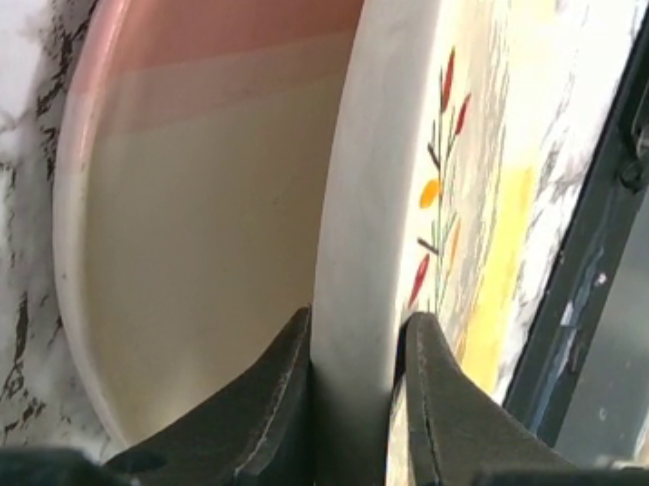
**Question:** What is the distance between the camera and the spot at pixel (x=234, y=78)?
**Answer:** 6.3 inches

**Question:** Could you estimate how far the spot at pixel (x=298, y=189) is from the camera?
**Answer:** 7.5 inches

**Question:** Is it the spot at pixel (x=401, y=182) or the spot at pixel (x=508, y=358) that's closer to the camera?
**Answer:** the spot at pixel (x=401, y=182)

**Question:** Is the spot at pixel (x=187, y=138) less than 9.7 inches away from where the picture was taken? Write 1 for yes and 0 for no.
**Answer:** 1

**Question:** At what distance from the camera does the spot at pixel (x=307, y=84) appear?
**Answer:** 7.1 inches

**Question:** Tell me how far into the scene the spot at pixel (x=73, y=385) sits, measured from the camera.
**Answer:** 6.3 inches

